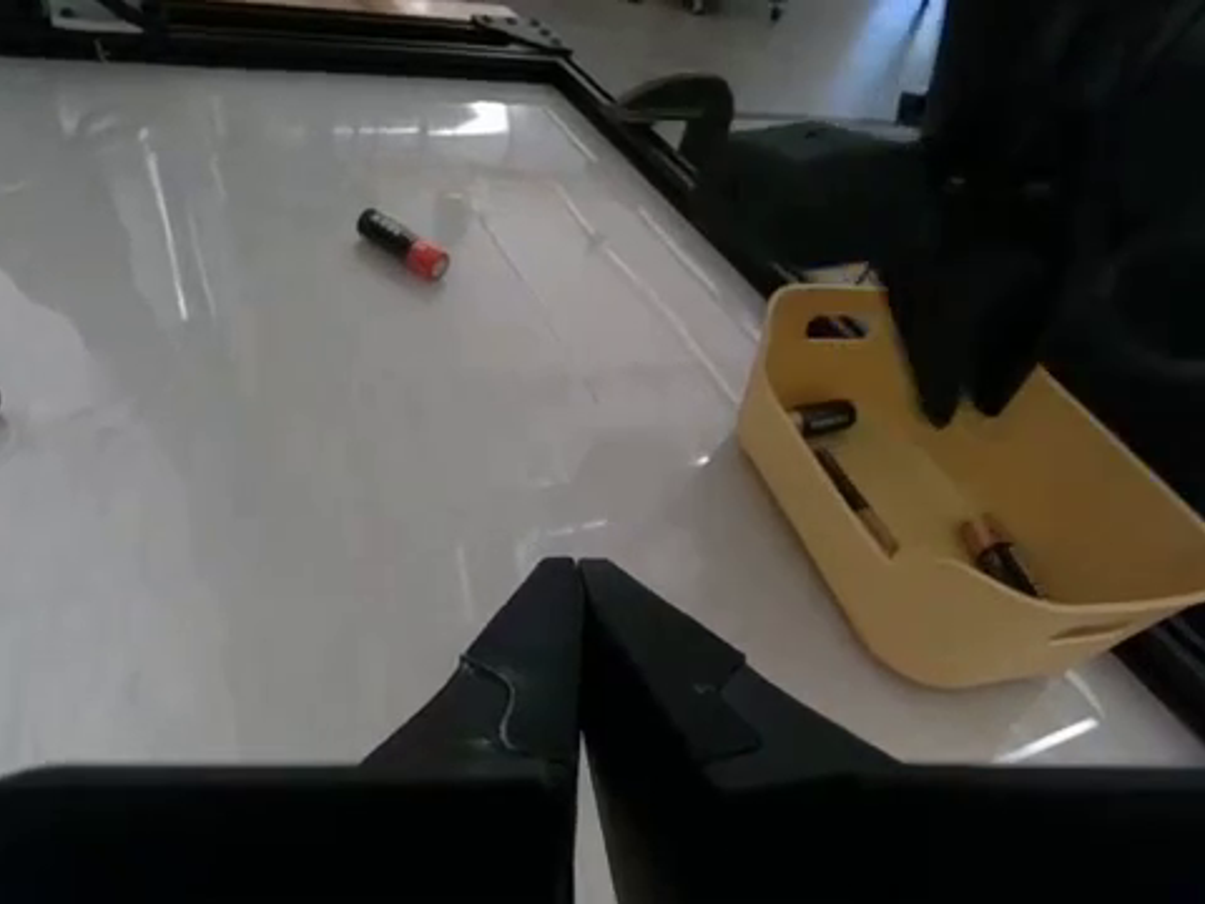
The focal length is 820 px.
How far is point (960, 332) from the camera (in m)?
0.249
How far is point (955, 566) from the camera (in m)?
0.228
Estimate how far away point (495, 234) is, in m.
0.423
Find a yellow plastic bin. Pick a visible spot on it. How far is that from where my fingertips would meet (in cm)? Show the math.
Where the fingertips would meet: pixel (573, 594), depth ~ 10.9 cm
Yellow plastic bin: pixel (1120, 551), depth ~ 27.0 cm
Ahead = object depth - fingertip depth = 27.0 - 10.9 = 16.1 cm
Right of the fingertips ~ 19.9 cm
Down from the fingertips ~ 1.4 cm
Straight-line distance = sqrt(ahead**2 + right**2 + down**2) = sqrt(16.1**2 + 19.9**2 + 1.4**2) = 25.6 cm
